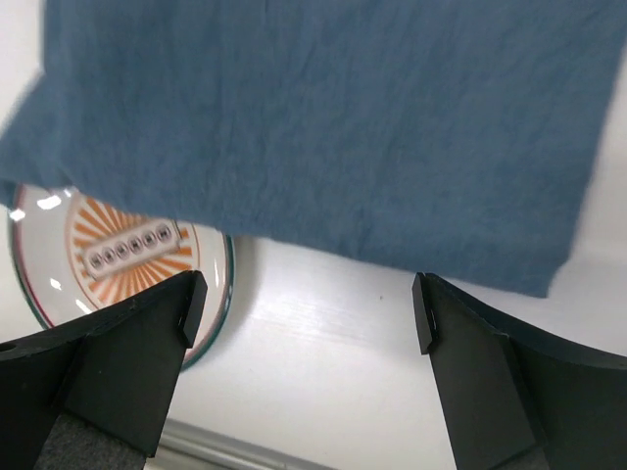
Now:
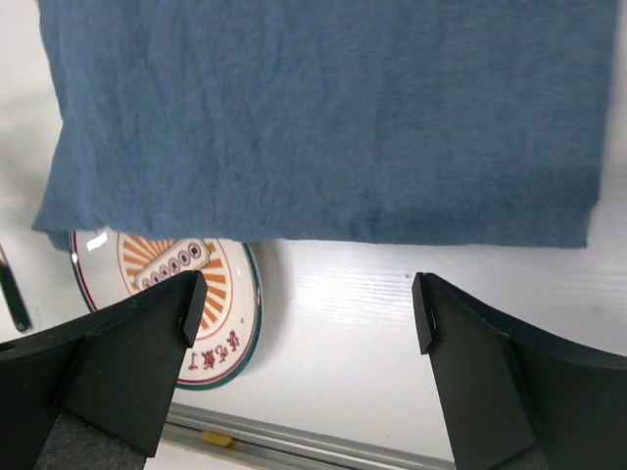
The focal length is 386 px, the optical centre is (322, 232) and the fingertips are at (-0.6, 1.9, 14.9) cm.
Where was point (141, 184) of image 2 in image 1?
[129, 152]
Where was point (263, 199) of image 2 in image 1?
[259, 195]
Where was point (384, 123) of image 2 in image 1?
[394, 152]
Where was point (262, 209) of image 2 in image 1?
[256, 205]
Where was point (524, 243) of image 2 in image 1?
[497, 285]
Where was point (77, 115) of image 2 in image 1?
[71, 61]
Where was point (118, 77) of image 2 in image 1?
[131, 36]
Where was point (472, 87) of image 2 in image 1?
[480, 139]
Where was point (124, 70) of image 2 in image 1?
[141, 30]
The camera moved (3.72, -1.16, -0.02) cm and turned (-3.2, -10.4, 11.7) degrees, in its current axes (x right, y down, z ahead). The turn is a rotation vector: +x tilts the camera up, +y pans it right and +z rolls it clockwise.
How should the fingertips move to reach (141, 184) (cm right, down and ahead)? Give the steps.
Same point in image 1: (129, 152)
Lens distortion: small
Without the rotation = (129, 152) rotated by (3.2, 10.4, -11.7) degrees = (195, 168)
Shift in x = 195 - 141 = 54 px
Pixels from centre = 195 - 322 = -127 px
Depth = (focal length * move right - pixels from centre * move ahead) / shift = (386 * 3.72 - (-127) * (-0.02)) / 54 = (1435.92 - 2.54) / 54 = 1433.38 / 54 = 26.5 cm
Right of the camera = (x - centre x) * depth / focal length = (141 - 322) * 26.5 / 386 = -12.4 cm
Down from the camera = (y - centre y) * depth / focal length = (184 - 232) * 26.5 / 386 = -3.3 cm
From the fingertips = (right, down, depth) - fingertips = (-12.4, -3.3, 26.5) - (-0.6, 1.9, 14.9) = (-11.8, -5.2, 11.6) cm
Between the fingers? no
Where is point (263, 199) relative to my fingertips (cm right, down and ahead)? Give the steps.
Same point in image 1: (259, 195)
Lens distortion: small
Without the rotation = (259, 195) rotated by (3.2, 10.4, -11.7) degrees = (321, 180)
Shift in x = 321 - 263 = 58 px
Pixels from centre = 321 - 322 = -1 px
Depth = (focal length * move right - pixels from centre * move ahead) / shift = (386 * 3.72 - (-1) * (-0.02)) / 58 = (1435.92 - 0.02) / 58 = 1435.9 / 58 = 24.8 cm
Right of the camera = (x - centre x) * depth / focal length = (263 - 322) * 24.8 / 386 = -3.8 cm
Down from the camera = (y - centre y) * depth / focal length = (199 - 232) * 24.8 / 386 = -2.1 cm
From the fingertips = (right, down, depth) - fingertips = (-3.8, -2.1, 24.8) - (-0.6, 1.9, 14.9) = (-3.2, -4.0, 9.9) cm
Between the fingers? no
